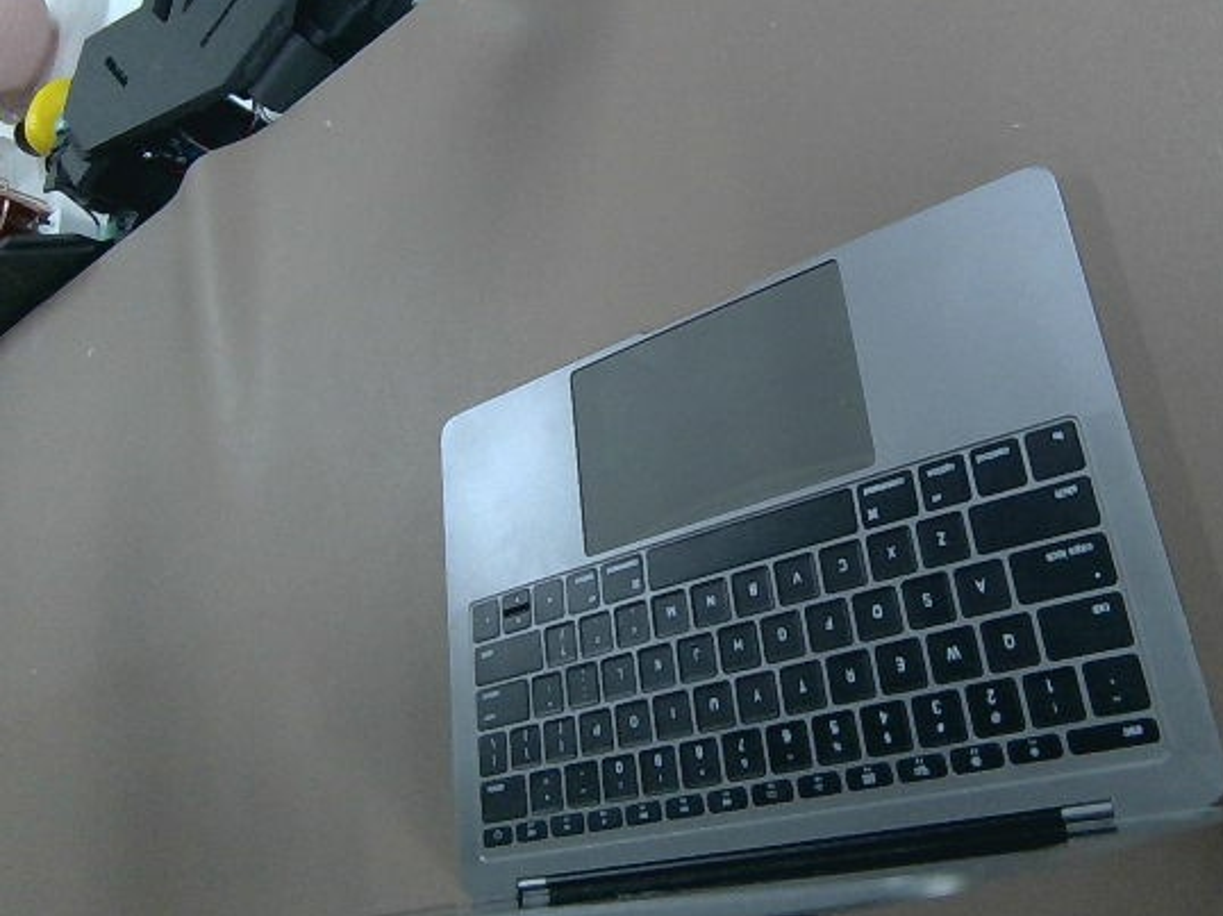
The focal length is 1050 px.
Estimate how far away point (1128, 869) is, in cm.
30.6
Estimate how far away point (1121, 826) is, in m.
0.302
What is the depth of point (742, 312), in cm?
42.3
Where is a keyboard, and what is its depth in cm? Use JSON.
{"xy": [921, 621], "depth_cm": 34.9}
